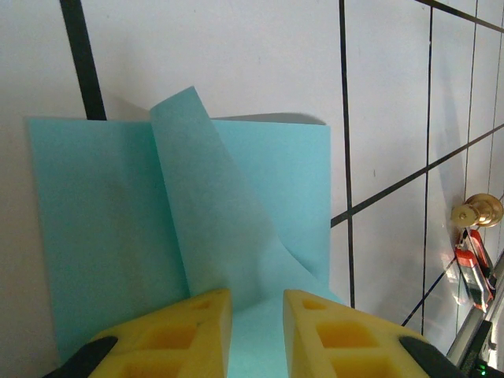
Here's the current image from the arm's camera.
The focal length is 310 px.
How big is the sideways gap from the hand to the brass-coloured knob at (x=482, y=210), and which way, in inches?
right 7.6
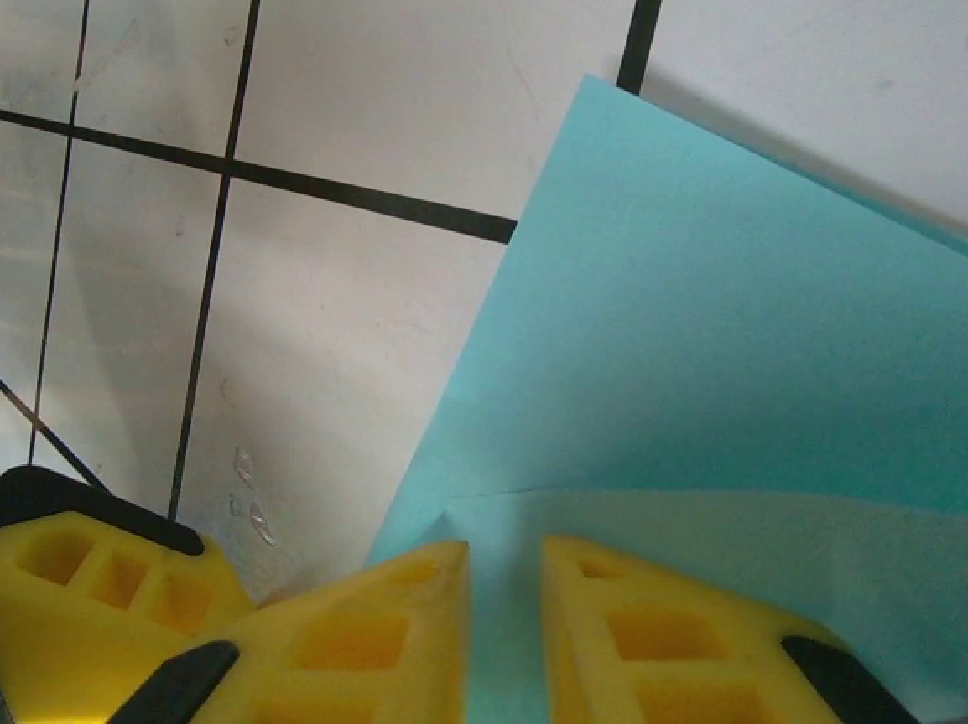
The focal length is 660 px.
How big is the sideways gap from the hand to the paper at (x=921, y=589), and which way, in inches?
right 1.7
